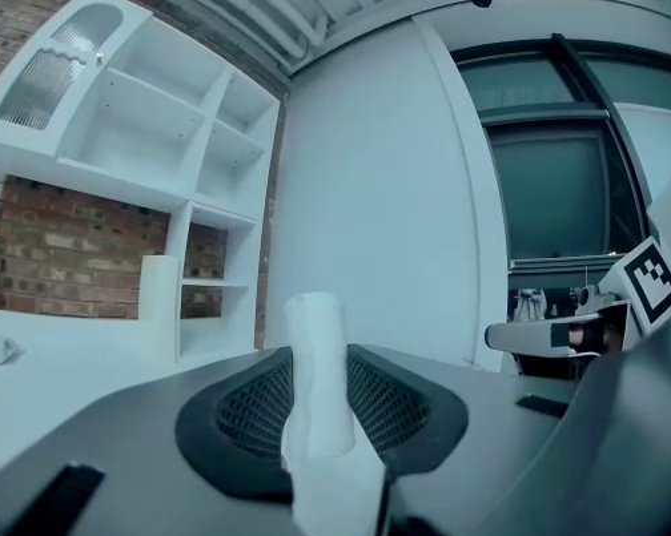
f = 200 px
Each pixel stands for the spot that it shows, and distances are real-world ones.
The estimated distance from pixel (446, 85) to pixel (163, 165) is 1255 millimeters.
In the depth comparison of pixel (297, 290) and pixel (409, 148), the closer one is pixel (409, 148).
From pixel (223, 193) to pixel (409, 148) it is 849 millimeters.
The z-distance from the camera to pixel (163, 165) is 542 millimeters.
